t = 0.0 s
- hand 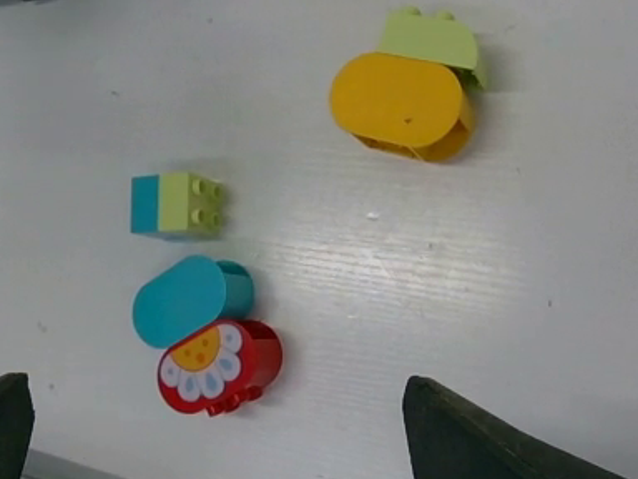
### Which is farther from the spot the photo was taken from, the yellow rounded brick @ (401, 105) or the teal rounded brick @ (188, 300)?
teal rounded brick

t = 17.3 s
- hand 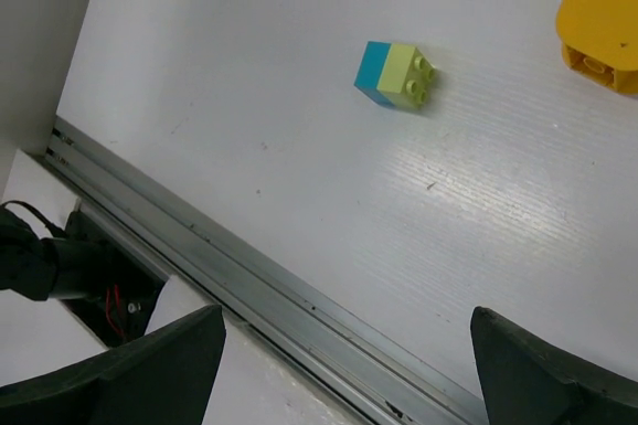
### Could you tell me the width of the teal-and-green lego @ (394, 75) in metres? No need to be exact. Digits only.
0.05

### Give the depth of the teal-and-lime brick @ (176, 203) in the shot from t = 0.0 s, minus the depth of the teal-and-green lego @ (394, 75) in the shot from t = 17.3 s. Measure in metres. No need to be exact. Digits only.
0.07

